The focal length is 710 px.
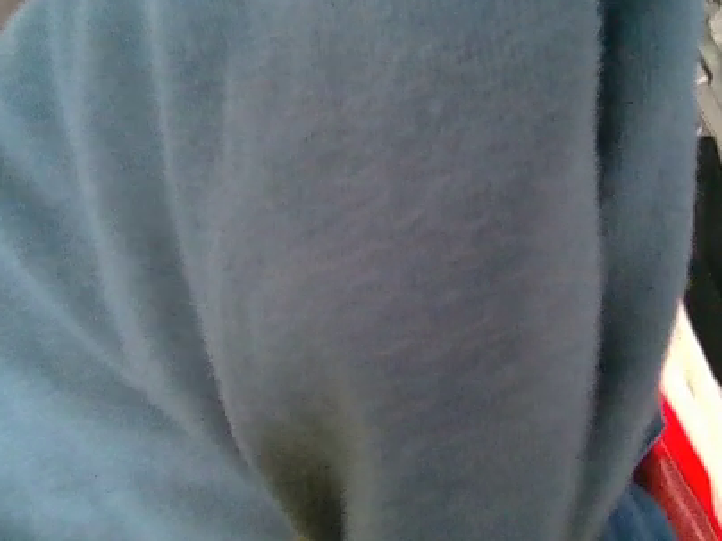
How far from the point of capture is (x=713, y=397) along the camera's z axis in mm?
213

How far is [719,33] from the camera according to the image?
1.154ft

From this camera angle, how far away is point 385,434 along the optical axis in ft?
0.168

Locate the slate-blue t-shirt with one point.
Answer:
(279, 313)

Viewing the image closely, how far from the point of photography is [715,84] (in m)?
0.343
